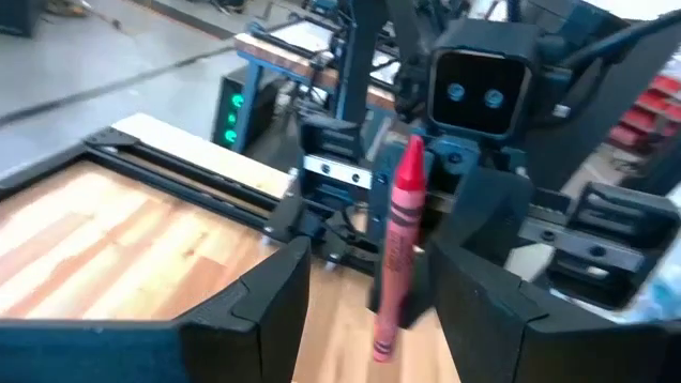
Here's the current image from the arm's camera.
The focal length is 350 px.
I want to know how far the upright red crayon at (395, 250) is from the camera.
Around 10.5 cm.
i need the depth for the spot at pixel (407, 75)
Around 29.7 cm.
Would you say the spot at pixel (48, 26) is behind the spot at pixel (345, 300), depth-wise, from the camera's view?
Yes.
How much distance separates the camera from the spot at pixel (97, 203)?
Around 48.1 cm.
How far from the upright red crayon at (395, 250) is the spot at pixel (90, 31)?
Around 412.8 cm.
For this image, is the camera closer to the spot at pixel (21, 187) or not, when compared with the spot at pixel (46, 316)?
No.
What distance is the spot at pixel (90, 31) from the camera at?
Around 317.6 cm.
